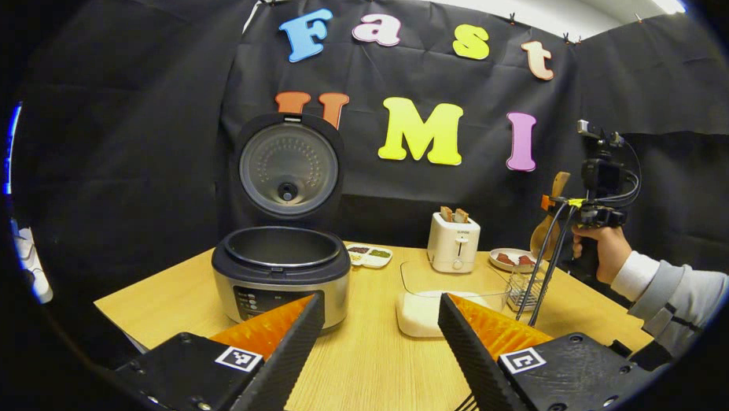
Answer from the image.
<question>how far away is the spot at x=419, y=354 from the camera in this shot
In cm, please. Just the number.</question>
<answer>34.3</answer>
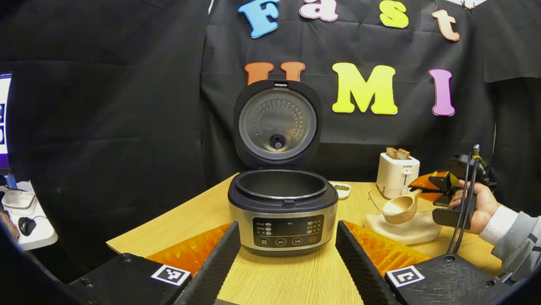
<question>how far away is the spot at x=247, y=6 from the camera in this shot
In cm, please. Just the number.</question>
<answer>97.8</answer>
